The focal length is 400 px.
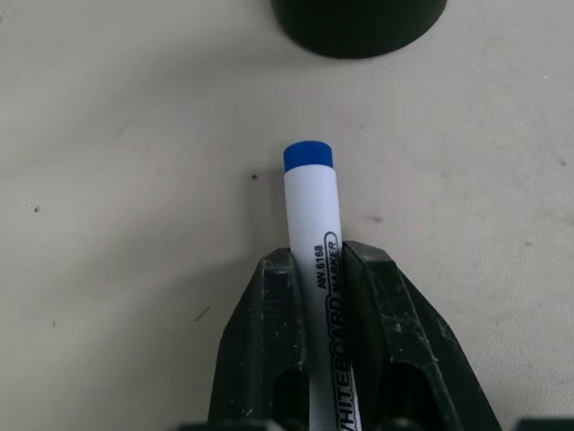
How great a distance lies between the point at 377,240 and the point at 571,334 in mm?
53

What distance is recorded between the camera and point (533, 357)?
9.9 cm

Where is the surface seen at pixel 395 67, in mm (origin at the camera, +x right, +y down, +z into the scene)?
(35, -48, 127)

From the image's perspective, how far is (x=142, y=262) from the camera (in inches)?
4.59

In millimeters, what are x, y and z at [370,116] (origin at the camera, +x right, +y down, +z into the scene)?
(26, -31, 123)

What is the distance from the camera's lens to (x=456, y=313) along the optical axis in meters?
0.105

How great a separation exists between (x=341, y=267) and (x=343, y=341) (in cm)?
1.7

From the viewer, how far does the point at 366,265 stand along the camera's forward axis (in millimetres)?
82

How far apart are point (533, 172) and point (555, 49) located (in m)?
0.043

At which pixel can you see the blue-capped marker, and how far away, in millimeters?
(312,237), 95 millimeters

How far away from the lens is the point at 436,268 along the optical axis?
0.356 feet

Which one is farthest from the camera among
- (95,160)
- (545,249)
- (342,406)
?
(95,160)

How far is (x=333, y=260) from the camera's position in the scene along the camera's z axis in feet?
0.305

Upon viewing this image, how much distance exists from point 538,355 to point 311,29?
0.112m

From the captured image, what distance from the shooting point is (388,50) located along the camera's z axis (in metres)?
0.127

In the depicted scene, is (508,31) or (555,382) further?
(508,31)

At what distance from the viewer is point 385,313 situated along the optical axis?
6.8cm
